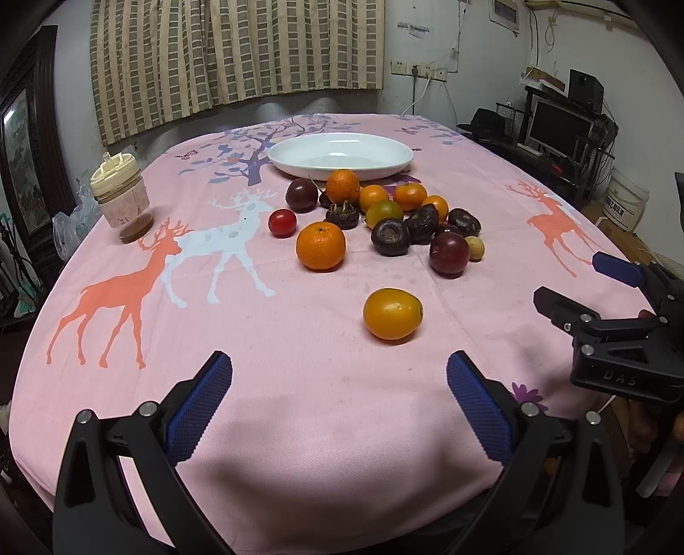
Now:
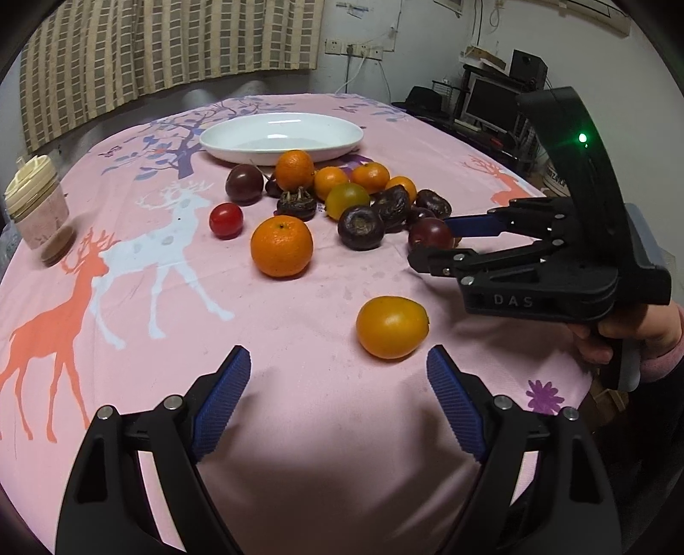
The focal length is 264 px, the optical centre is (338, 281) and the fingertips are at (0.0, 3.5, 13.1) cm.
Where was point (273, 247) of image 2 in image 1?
[311, 245]
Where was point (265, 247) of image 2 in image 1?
[305, 245]
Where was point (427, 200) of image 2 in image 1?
[457, 218]
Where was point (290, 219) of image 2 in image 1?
[328, 224]
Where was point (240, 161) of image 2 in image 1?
[300, 175]
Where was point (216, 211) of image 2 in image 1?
[274, 214]
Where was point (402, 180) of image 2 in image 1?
[435, 199]
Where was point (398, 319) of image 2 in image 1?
[395, 306]
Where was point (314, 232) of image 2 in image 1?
[351, 238]
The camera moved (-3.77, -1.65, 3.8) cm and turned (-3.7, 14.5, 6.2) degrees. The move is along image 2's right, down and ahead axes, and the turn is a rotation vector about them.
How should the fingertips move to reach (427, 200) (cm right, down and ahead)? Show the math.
Same point in image 1: (457, 218)
Lens distortion: too large to triangulate
Depth by eye ≈ 25.2 cm
Right of the camera ≈ 9.2 cm
Down from the camera ≈ -8.3 cm
From the fingertips = (right, down, depth) - fingertips = (9.2, -8.3, 25.2) - (0.0, 3.5, 13.1) = (9.2, -11.8, 12.1) cm
Between the fingers? no
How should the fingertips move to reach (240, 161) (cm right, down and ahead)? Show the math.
Same point in image 1: (300, 175)
Lens distortion: too large to triangulate
Depth by eye ≈ 28.3 cm
Right of the camera ≈ -12.0 cm
Down from the camera ≈ -14.7 cm
From the fingertips = (right, down, depth) - fingertips = (-12.0, -14.7, 28.3) - (0.0, 3.5, 13.1) = (-12.0, -18.2, 15.2) cm
Between the fingers? no
